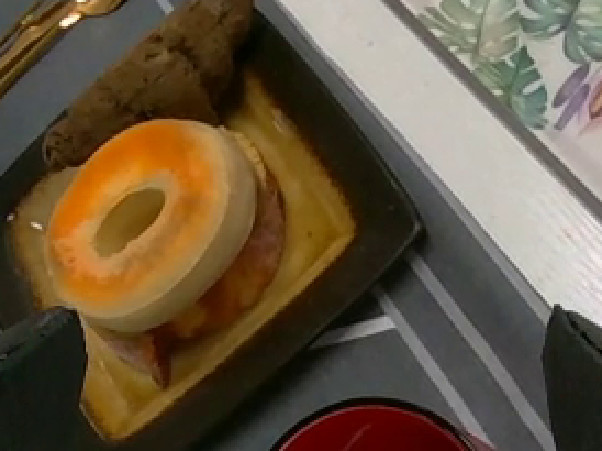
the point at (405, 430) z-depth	0.284 m
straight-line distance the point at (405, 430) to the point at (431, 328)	0.074 m
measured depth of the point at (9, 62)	0.537 m
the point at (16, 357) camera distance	0.119 m
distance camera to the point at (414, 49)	0.409 m
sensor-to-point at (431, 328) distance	0.351 m
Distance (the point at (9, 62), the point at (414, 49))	0.265 m
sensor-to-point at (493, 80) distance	0.376 m
